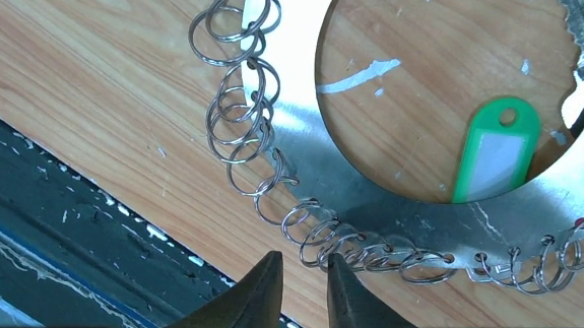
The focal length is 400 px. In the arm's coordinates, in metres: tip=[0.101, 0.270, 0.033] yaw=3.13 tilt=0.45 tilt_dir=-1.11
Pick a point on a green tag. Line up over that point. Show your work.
Green tag: at (503, 137)
Going straight down, the gripper lands at: (316, 234)
Error right in the image ≈ 0.064 m
Error up in the image ≈ 0.048 m
Image right, in the arm's axes = (cos(yaw), sin(yaw)) = (cos(3.13), sin(3.13)) = (-1.000, 0.012)
Image up, in the arm's axes = (-sin(yaw), cos(yaw)) = (-0.012, -1.000)
Move = error right × image right + error up × image up = 0.064 × (-1.000, 0.012) + 0.048 × (-0.012, -1.000) = (-0.065, -0.047) m
Goal = tip + move = (0.101, 0.270) + (-0.065, -0.047) = (0.036, 0.223) m
Distance to move = √((-0.065)² + (-0.047)²) = 0.080 m
Already lined up (within 0.02 m)? 0.080 ≥ 0.02, so no
